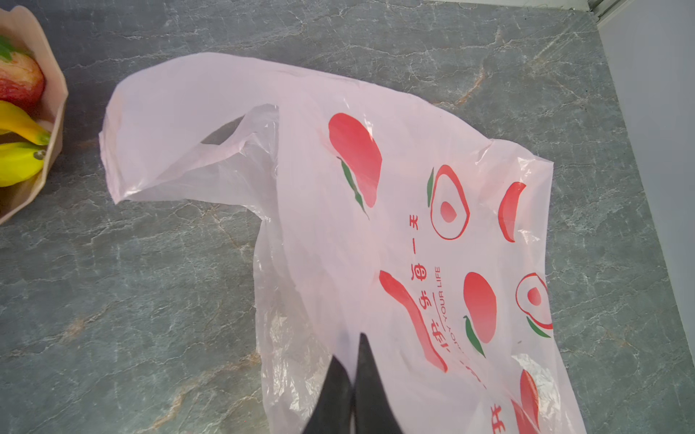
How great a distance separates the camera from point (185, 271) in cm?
24.4

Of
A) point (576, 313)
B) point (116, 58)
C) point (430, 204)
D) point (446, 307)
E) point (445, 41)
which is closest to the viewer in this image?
point (446, 307)

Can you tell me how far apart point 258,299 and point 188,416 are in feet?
0.365

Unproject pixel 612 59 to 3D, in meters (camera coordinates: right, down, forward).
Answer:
(0.411, -0.221, 0.381)

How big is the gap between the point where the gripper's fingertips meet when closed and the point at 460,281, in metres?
0.188

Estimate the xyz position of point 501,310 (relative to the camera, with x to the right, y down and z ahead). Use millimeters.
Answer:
(157, 98, 253)

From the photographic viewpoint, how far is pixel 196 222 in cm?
25.3

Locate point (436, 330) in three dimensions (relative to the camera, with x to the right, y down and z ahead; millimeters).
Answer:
(70, 93, 200)

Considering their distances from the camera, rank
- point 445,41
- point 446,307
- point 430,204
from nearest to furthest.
point 446,307, point 430,204, point 445,41

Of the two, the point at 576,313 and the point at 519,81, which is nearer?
the point at 576,313

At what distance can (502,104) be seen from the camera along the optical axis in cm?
33.3

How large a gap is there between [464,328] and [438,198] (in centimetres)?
11.9

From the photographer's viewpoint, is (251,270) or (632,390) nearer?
(251,270)

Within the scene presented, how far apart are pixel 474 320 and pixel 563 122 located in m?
0.300

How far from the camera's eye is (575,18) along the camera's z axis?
0.384 meters

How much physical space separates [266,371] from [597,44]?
62.5cm

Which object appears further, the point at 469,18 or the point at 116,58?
the point at 469,18

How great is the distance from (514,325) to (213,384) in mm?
304

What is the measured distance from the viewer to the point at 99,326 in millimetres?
226

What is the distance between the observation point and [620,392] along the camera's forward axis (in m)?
0.285

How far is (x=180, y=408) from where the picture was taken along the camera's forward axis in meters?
0.224

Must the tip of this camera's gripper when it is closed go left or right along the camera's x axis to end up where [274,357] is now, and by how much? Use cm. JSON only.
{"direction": "left", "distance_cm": 7.2}

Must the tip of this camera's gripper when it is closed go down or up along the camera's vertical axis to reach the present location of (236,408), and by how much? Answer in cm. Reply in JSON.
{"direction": "down", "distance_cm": 12.5}

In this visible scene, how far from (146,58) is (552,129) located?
1.701 ft

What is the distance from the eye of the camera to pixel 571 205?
0.320 metres

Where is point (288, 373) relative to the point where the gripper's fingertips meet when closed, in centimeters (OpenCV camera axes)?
(-5.5, 8.7, 12.3)

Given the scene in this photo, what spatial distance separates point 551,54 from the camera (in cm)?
36.2
